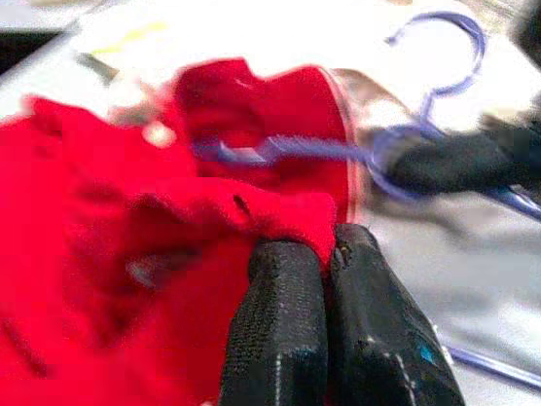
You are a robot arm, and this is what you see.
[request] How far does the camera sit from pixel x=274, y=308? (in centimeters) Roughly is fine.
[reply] ~6 centimeters
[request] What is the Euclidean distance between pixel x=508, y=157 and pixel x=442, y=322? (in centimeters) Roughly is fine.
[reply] ~10 centimeters
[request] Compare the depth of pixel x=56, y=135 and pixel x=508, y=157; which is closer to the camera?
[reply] pixel x=508, y=157
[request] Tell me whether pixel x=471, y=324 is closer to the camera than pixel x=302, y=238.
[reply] no
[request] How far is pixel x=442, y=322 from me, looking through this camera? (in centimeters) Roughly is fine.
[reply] ~22 centimeters
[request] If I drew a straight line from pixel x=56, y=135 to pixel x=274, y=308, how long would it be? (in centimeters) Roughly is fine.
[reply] ~35 centimeters
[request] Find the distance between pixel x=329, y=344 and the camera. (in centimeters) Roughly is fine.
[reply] ~7 centimeters
